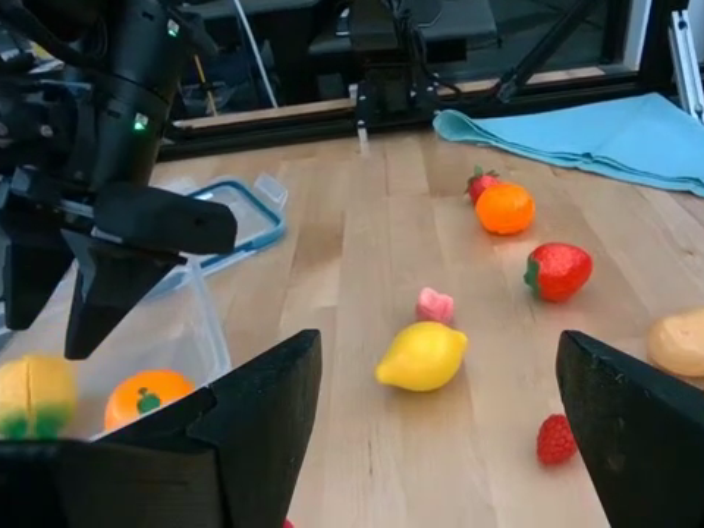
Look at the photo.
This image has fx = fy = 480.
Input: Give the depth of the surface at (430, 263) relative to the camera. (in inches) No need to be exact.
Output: 17in
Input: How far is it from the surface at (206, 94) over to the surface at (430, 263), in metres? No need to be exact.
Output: 2.35m
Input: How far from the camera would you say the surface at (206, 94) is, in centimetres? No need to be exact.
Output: 246cm
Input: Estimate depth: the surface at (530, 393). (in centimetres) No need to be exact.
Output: 29cm
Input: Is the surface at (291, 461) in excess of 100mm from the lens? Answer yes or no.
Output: no
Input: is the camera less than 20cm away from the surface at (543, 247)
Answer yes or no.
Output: no
